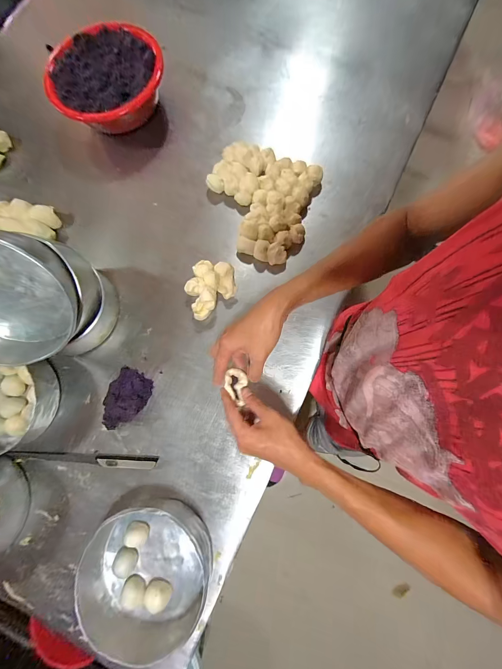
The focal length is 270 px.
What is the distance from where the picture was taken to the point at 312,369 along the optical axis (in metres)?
0.55

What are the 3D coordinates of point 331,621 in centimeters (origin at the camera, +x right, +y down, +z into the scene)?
(42.7, 150.3, 139.8)

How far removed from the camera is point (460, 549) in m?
0.29

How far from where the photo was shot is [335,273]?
0.37 meters

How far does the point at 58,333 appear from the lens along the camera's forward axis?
1.713 feet

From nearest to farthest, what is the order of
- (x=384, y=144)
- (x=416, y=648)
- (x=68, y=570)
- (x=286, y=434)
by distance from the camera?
(x=286, y=434)
(x=68, y=570)
(x=384, y=144)
(x=416, y=648)

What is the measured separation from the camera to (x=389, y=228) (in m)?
0.36

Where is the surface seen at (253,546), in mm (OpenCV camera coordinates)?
(21, 1208, 1536)

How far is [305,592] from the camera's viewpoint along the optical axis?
57.29 inches

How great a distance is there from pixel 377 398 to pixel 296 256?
37.3 cm

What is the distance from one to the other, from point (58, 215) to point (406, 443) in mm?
805

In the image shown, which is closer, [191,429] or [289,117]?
[191,429]

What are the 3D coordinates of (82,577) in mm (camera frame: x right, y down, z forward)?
(-290, 421, 479)

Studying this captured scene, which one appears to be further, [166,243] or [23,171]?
[23,171]

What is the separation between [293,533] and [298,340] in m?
1.53

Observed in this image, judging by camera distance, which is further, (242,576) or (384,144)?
(242,576)

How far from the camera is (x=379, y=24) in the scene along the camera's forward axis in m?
0.76

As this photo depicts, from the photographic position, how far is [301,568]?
4.938 ft

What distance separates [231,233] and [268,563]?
175.2 cm

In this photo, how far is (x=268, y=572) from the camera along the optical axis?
1.48 metres

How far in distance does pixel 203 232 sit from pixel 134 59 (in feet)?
1.36

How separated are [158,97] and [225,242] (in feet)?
1.39

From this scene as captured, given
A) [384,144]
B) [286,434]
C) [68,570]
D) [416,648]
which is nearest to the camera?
[286,434]
